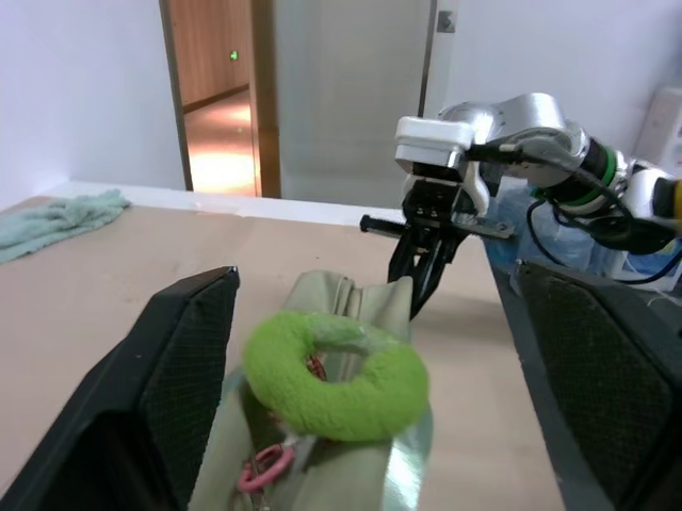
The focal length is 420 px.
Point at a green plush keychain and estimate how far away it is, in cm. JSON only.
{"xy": [370, 407], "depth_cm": 16.7}
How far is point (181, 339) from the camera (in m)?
0.07
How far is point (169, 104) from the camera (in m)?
1.07
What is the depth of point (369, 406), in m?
0.17
